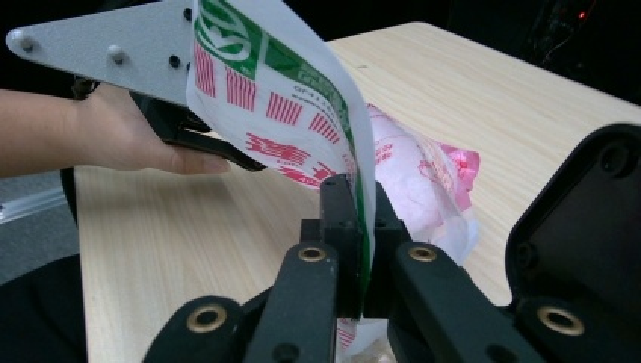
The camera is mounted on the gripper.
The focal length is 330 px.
1. If you measured straight from the surface at (540, 59) to the surface at (80, 71) with a ruler, what would you get?
199.7 cm
2. Give the depth of the surface at (546, 257) relative to the camera.
11.9 cm
3. the depth at the surface at (481, 83)?
44.3 cm
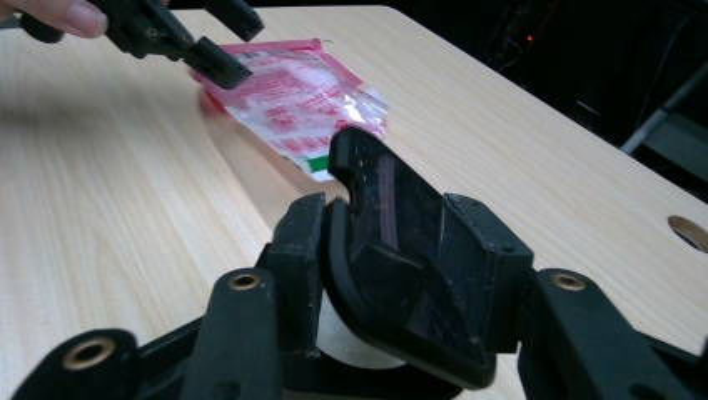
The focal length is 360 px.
4. If you measured straight from the surface at (24, 167) to the surface at (591, 102) with a ruler, what would you get?
206.3 cm
5. Give the depth of the surface at (321, 159) relative to the camera.
25.4 cm
6. the depth at the surface at (24, 167)?
23.3 cm
